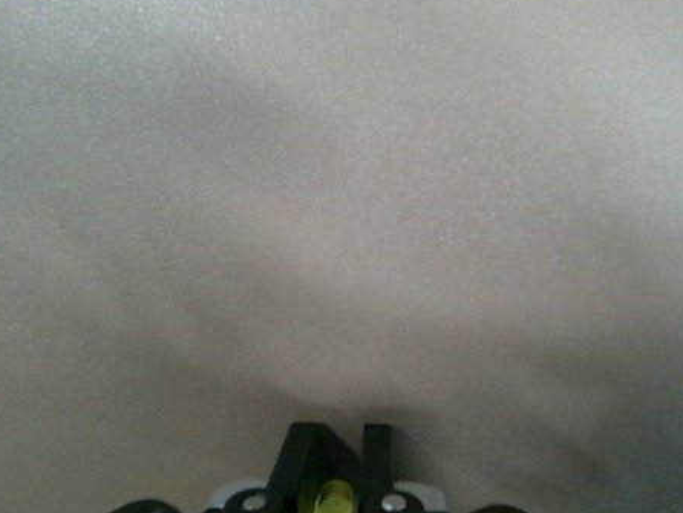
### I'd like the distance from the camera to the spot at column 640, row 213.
14.9 cm

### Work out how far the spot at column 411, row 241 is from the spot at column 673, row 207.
6.9 cm

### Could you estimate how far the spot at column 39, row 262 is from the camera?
15.2 cm

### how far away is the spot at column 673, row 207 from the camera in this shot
14.9 cm

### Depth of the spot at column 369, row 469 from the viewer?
13.6 cm

